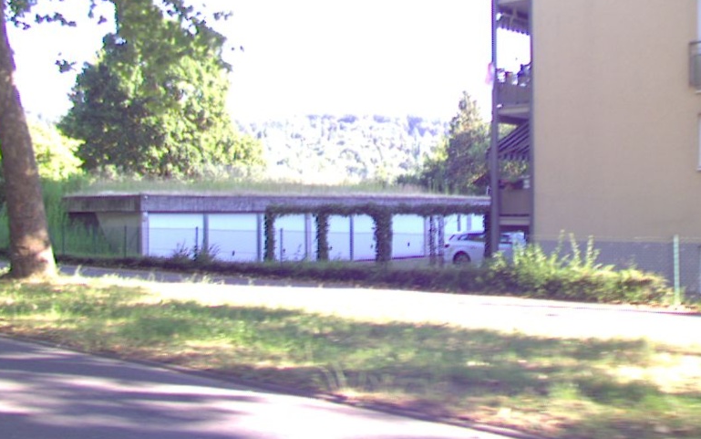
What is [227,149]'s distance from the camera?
5901cm

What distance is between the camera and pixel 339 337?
978 centimetres

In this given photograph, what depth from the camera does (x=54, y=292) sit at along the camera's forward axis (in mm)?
14280

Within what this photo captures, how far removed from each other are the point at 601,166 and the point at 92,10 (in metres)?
11.7

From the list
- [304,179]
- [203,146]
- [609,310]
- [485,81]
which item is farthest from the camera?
[203,146]

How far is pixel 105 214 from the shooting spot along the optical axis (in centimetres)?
3375

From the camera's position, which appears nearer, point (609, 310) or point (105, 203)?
point (609, 310)

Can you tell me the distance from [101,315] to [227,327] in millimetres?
2382

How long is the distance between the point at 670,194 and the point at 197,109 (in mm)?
41039

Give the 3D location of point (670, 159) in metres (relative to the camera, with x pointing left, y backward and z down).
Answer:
(-6.90, -19.30, -1.26)

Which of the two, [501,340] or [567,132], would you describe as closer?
[501,340]

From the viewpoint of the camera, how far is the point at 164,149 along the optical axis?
196ft

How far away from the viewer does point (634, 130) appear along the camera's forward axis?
19.8 metres

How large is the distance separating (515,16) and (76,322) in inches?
612

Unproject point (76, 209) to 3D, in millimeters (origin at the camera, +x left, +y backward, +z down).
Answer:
(10380, -34920, -378)

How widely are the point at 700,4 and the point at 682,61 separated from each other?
122 centimetres

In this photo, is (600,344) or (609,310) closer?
(600,344)

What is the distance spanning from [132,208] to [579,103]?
1763 cm

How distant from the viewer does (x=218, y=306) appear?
12334mm

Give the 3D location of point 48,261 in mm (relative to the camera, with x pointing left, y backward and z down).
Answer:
(5065, -15531, 680)

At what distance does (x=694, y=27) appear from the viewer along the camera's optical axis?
1891cm

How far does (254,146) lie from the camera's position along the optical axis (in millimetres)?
58908

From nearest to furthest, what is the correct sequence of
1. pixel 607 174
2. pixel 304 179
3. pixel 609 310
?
pixel 609 310 < pixel 607 174 < pixel 304 179
